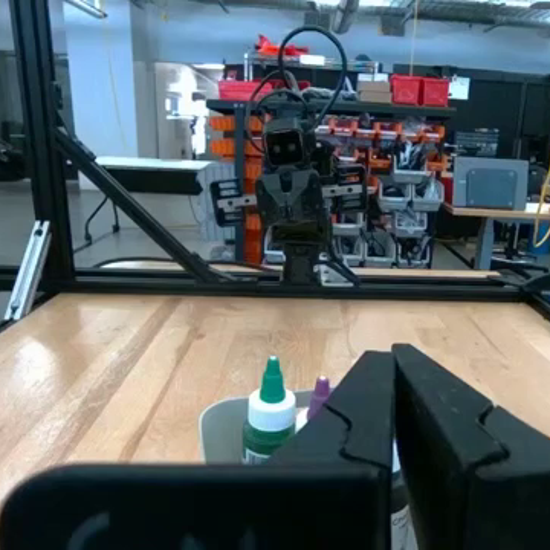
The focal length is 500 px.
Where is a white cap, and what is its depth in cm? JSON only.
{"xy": [271, 417], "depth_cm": 28.4}
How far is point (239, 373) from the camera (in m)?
0.523
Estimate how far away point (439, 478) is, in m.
0.071
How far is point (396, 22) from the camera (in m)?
4.464
